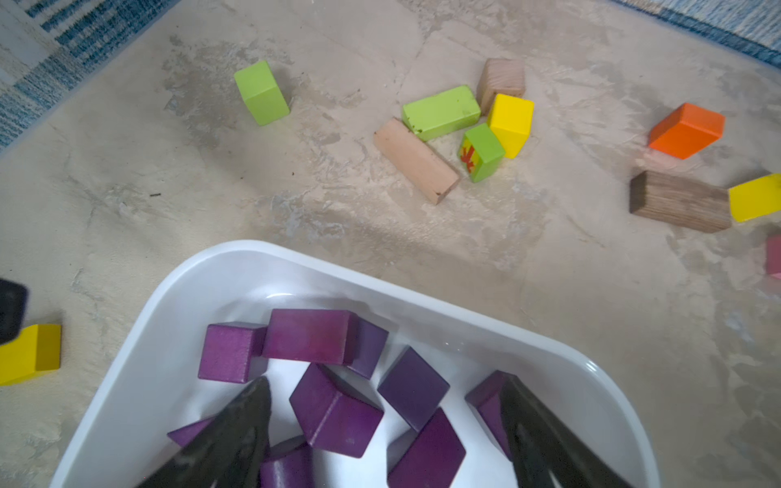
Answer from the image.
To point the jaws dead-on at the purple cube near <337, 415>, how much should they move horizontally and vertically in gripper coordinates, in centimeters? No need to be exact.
The sideways and vertical offset from the gripper's axis to the purple cube near <337, 415> is 3 cm left and 7 cm down.
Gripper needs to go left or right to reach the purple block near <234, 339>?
Left, that's it.
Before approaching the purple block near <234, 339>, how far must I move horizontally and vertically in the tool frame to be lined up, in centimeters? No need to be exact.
Move the gripper 9 cm left and 4 cm down.
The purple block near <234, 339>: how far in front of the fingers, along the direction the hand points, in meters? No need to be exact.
Approximately 0.06 m.
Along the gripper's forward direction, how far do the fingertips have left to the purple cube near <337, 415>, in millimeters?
About 37 mm, forward only.
